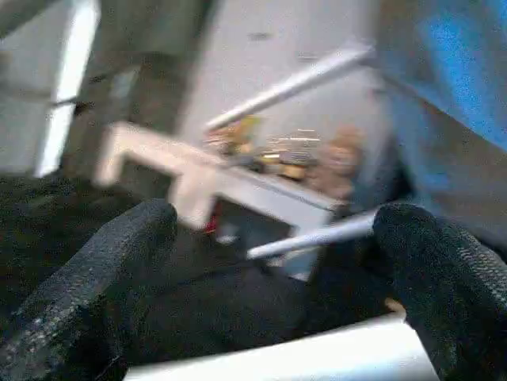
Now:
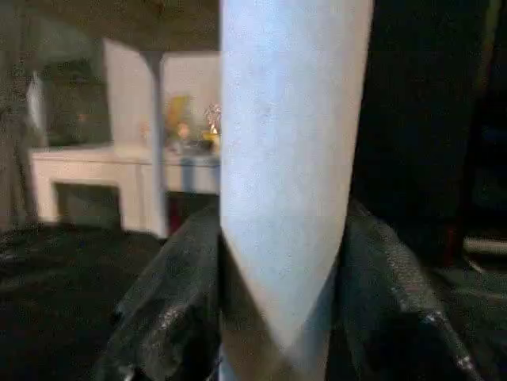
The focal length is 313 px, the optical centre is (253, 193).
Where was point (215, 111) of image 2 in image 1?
[279, 139]
